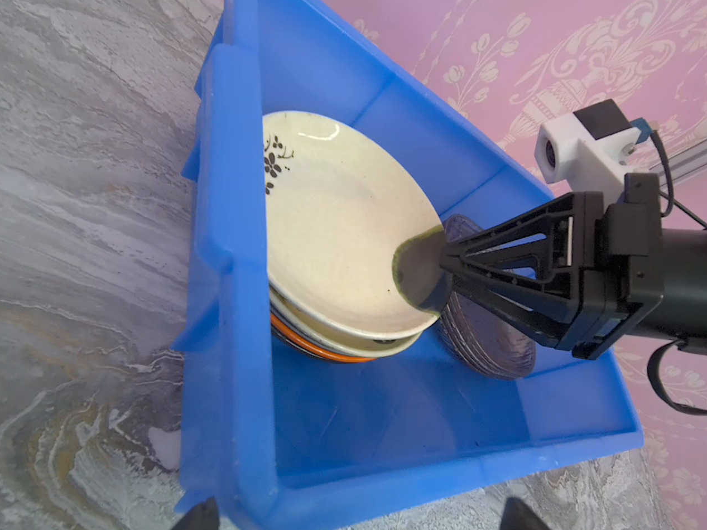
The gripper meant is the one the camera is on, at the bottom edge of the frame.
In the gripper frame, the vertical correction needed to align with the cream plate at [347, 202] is 3.1 centimeters up.
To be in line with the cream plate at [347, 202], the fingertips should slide 0.5 centimeters to the left.
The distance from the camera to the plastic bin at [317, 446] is 21.9 centimeters.
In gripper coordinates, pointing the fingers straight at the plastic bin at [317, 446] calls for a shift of 2.3 centimeters to the left and 8.0 centimeters down.
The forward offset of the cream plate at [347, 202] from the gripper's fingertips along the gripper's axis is 19.5 centimeters.
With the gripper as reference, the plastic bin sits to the left.
